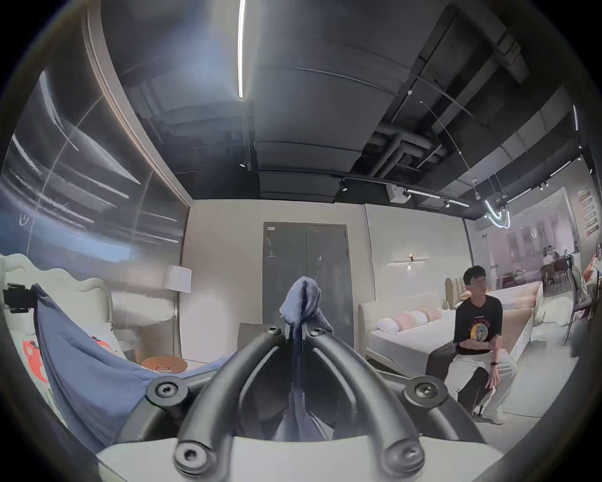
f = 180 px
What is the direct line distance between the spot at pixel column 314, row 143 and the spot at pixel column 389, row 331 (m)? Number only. 2.646
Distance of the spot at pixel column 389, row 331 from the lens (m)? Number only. 2.109
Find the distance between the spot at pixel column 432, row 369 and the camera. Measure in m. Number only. 1.041
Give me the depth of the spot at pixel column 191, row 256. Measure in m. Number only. 2.546
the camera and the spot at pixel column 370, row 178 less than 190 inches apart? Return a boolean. true
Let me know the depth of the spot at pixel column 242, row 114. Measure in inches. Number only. 53.9
